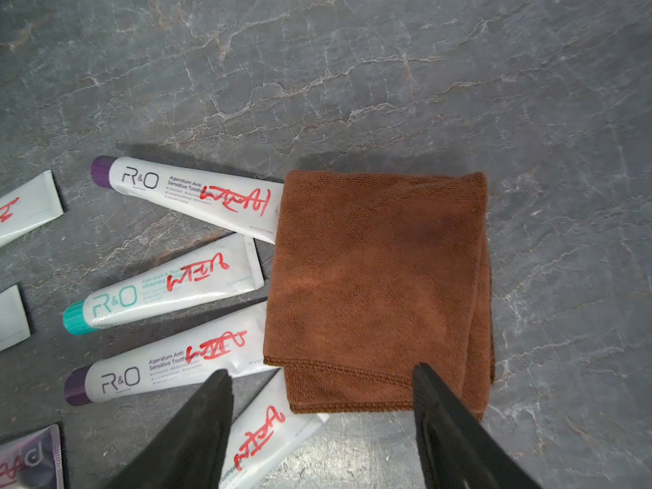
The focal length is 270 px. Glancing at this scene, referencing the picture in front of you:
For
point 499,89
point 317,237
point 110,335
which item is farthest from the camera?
point 110,335

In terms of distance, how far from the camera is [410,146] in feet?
0.747

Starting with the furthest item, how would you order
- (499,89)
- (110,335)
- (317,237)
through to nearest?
1. (110,335)
2. (499,89)
3. (317,237)

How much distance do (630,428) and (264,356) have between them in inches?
10.11

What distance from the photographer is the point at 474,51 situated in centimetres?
22.9

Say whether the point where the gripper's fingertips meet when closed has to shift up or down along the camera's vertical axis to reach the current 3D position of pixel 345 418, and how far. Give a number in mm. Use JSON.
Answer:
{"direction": "down", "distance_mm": 76}

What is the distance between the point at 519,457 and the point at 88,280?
0.378 meters

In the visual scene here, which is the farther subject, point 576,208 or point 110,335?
point 110,335

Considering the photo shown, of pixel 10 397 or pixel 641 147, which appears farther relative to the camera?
pixel 10 397

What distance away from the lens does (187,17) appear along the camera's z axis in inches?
10.36

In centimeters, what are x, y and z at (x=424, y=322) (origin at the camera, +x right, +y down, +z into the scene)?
(6.4, 4.8, 18.3)

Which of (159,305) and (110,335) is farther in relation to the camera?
(110,335)

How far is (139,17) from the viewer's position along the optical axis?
10.61 inches

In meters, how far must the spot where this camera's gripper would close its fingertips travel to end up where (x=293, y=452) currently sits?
0.161

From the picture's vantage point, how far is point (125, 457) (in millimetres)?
232

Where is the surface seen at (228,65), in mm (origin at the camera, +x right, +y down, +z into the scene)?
(-92, -157, 253)

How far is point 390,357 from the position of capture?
0.187m

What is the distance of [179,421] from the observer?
0.063 meters

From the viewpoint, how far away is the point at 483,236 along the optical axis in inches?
7.27

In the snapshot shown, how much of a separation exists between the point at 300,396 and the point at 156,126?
257mm

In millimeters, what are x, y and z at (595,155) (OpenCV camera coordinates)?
(205, -63, 211)

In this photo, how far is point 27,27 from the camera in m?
0.284

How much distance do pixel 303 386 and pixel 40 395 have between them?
0.251 meters

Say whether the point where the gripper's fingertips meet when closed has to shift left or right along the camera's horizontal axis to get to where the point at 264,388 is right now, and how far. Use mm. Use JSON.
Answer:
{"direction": "left", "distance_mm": 49}

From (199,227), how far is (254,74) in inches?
5.54

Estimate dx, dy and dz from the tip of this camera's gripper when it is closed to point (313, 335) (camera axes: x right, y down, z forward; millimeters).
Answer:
(-7, 12, 101)

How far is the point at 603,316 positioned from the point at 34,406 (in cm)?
47.5
